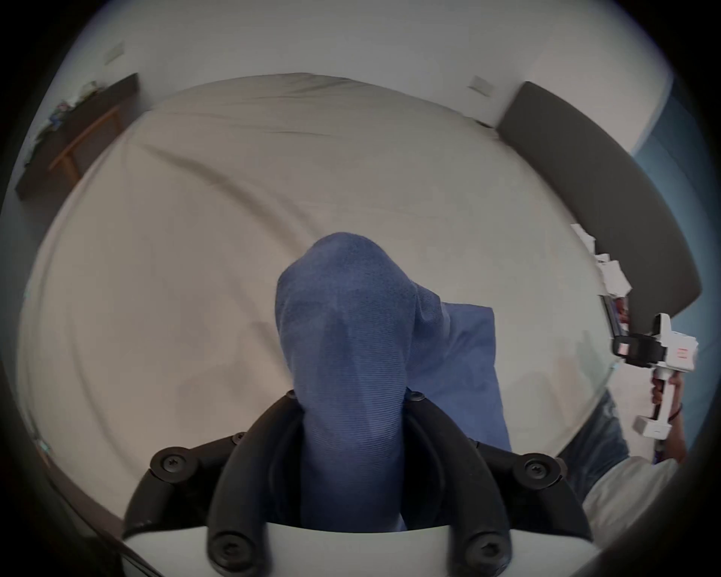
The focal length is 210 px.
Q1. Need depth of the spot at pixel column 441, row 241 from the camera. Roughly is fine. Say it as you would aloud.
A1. Twenty-eight centimetres.

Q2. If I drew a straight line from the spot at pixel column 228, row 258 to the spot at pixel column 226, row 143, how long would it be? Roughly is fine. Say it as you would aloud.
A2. Twenty-nine centimetres.

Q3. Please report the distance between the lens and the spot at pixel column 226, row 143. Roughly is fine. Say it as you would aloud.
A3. Twenty-nine centimetres.

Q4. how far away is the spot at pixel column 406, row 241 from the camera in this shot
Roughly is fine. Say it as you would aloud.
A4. Twenty-seven centimetres.

